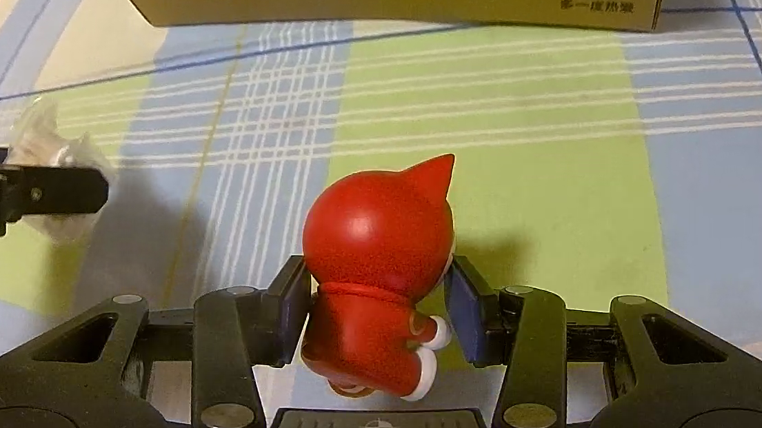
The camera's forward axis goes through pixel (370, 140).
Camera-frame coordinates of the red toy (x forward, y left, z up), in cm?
(11.9, 0.0, -2.1)

